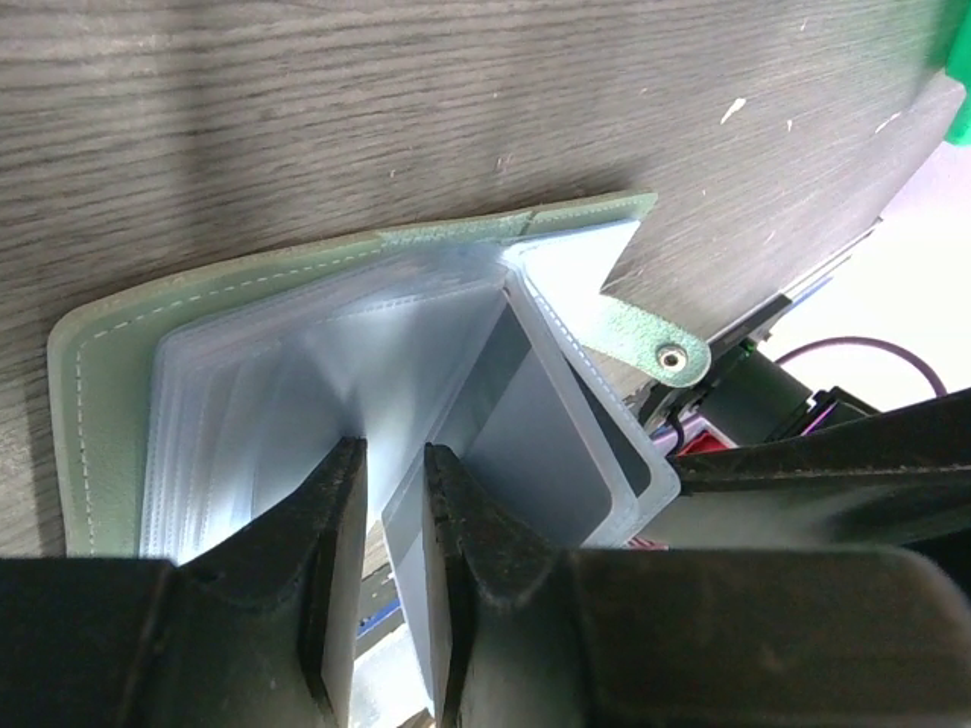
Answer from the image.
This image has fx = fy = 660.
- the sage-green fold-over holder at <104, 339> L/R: left
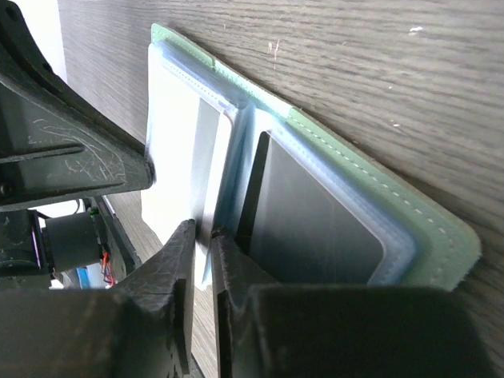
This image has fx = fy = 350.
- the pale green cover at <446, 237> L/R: right
